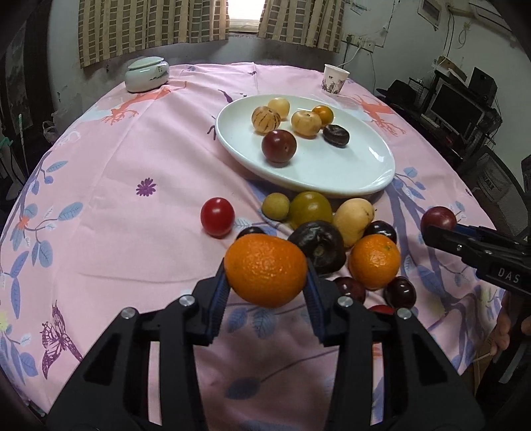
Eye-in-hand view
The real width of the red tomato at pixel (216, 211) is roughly 2.9 centimetres.
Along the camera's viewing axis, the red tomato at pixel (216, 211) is 16.3 centimetres out.
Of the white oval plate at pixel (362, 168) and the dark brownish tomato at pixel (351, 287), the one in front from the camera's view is the dark brownish tomato.
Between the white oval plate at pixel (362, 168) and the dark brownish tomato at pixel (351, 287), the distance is 18.8 centimetres.
